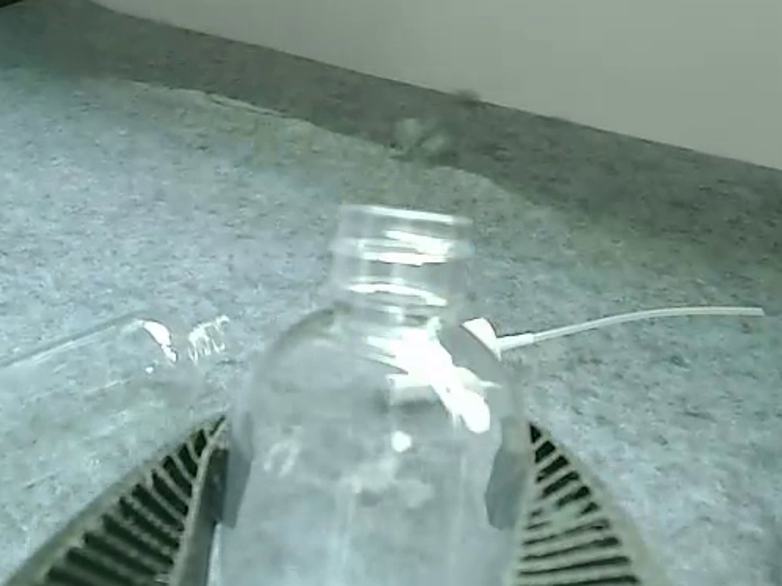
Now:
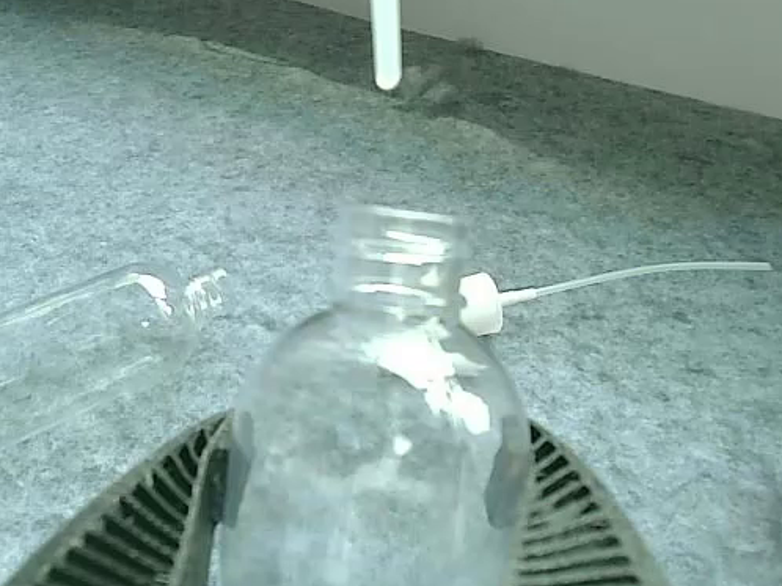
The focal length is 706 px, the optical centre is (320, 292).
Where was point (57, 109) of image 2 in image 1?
[65, 159]
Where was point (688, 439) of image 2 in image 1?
[687, 482]
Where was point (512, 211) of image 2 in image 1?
[509, 257]
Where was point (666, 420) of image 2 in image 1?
[664, 463]
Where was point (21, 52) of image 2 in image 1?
[31, 105]
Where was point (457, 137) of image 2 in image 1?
[455, 185]
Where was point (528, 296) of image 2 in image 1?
[526, 340]
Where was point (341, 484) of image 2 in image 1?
moved
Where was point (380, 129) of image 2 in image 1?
[380, 178]
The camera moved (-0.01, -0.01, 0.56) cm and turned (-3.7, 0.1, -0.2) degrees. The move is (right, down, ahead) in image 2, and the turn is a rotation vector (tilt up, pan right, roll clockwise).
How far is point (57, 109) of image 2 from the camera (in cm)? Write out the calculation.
In image 1: (65, 159)
Lens distortion: small
With the camera's turn undone = (65, 159) rotated by (3.7, -0.1, 0.2) degrees = (60, 110)
Parallax in x = 60 − 57 = 3 px, too small to triangulate
Depth ≈ 41.1 cm
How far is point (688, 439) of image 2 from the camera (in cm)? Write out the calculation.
In image 1: (687, 482)
Lens distortion: small
With the camera's turn undone = (687, 482) rotated by (3.7, -0.1, 0.2) degrees = (679, 435)
Parallax in x = 679 − 688 = -9 px, too small to triangulate
Depth ≈ 23.4 cm
